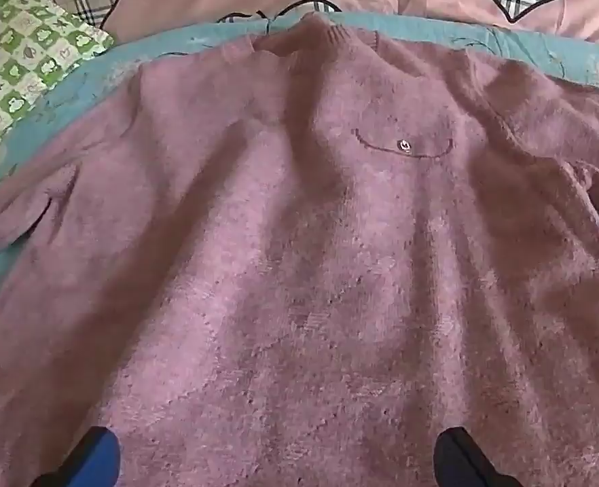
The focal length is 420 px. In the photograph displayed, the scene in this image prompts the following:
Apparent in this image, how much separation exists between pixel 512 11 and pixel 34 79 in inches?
23.92

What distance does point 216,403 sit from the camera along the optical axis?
0.635 ft

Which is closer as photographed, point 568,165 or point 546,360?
point 546,360

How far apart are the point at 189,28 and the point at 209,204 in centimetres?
32.6

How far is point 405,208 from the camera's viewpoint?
273 millimetres

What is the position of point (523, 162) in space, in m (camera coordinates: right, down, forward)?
(0.166, -0.066, 0.279)

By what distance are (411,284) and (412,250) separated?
2.6cm

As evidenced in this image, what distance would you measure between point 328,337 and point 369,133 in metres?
0.177

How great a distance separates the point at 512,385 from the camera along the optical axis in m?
0.181

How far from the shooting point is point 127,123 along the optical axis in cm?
36.3

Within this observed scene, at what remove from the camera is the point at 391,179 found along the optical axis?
0.290 metres

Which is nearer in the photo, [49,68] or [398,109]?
[398,109]

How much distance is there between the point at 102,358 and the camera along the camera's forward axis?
223 mm

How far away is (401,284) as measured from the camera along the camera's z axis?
0.763ft

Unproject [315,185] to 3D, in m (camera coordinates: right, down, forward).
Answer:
(0.011, -0.041, 0.293)

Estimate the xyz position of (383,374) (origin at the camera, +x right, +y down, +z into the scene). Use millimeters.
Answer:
(42, 64, 198)

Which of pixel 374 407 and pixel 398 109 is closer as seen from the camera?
pixel 374 407

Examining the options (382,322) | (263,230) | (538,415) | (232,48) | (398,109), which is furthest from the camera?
(232,48)

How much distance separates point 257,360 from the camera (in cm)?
20.9

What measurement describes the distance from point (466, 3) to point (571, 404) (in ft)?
1.460

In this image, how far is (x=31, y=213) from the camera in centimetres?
31.2

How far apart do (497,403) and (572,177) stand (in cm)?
17.2

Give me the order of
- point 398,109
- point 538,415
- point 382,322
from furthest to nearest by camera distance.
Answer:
point 398,109 > point 382,322 > point 538,415
